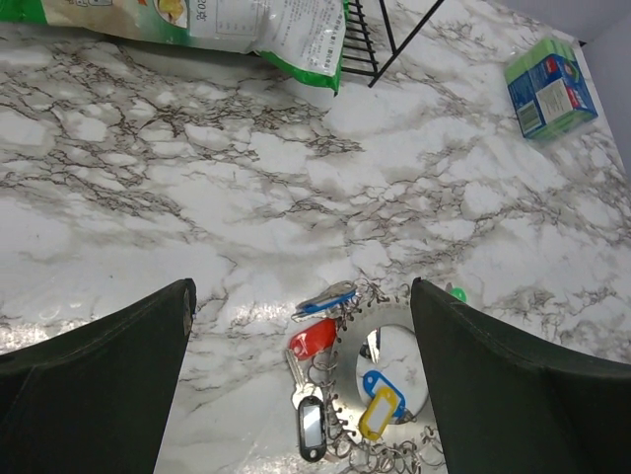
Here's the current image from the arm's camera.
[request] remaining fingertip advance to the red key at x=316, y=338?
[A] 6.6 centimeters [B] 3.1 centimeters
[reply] [A] 6.6 centimeters
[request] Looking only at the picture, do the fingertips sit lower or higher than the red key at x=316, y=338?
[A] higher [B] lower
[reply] [A] higher
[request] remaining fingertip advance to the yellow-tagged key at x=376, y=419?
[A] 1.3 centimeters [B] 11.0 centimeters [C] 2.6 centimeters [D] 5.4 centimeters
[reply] [A] 1.3 centimeters
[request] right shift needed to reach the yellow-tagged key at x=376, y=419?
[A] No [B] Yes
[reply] [B] Yes
